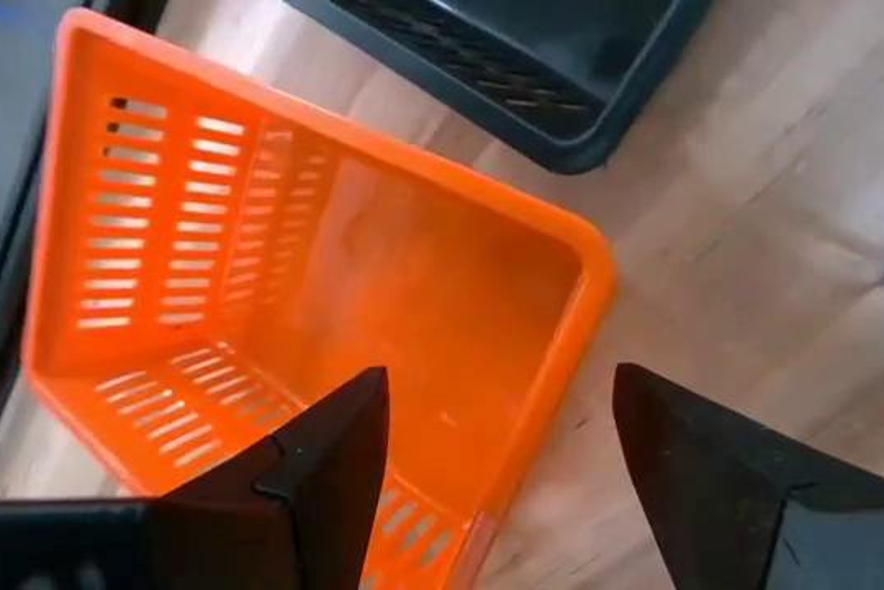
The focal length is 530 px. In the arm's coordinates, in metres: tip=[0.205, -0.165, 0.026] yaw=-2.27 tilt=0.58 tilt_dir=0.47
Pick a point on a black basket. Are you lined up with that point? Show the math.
Black basket: pixel (554, 68)
Spot straight below the gripper: (569, 348)
Error right in the picture ≈ -0.008 m
Error up in the picture ≈ 0.073 m
Picture right, in the arm's axes = (cos(yaw), sin(yaw)) = (cos(-2.27), sin(-2.27)) = (-0.644, -0.765)
Picture up, in the arm's axes = (-sin(yaw), cos(yaw)) = (0.765, -0.644)
Move = error right × picture right + error up × picture up = -0.008 × (-0.644, -0.765) + 0.073 × (0.765, -0.644) = (0.061, -0.041) m
Goal = tip + move = (0.205, -0.165) + (0.061, -0.041) = (0.266, -0.206) m
Distance to move = √(0.061² + (-0.041)²) = 0.073 m
Lined up (within 0.02 m)? 0.073 ≥ 0.02, so no
